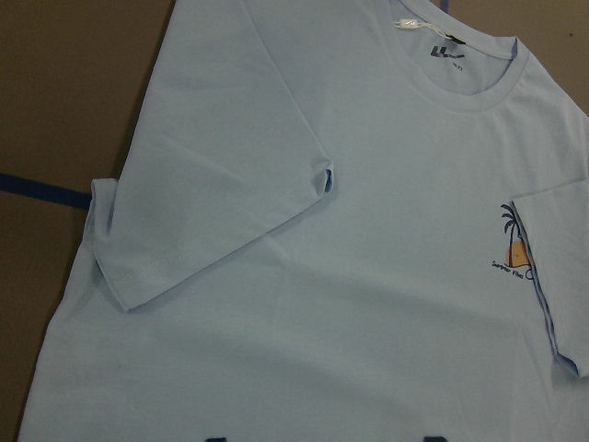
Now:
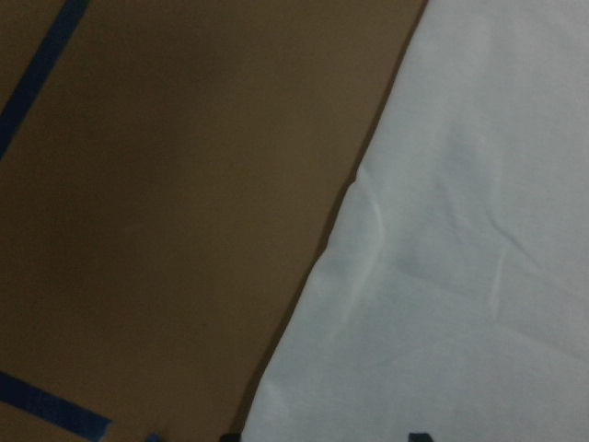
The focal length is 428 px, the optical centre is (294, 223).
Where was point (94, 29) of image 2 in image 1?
out of view
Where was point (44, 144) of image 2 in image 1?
out of view
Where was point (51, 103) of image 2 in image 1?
out of view
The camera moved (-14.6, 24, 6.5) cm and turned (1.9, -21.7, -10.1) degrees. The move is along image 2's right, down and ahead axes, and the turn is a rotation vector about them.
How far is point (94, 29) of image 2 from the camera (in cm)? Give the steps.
Same point in image 1: out of view, so can't triangulate
Depth ≈ 19.0 cm
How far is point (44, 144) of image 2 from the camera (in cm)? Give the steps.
Same point in image 1: out of view, so can't triangulate
Depth ≈ 18.2 cm
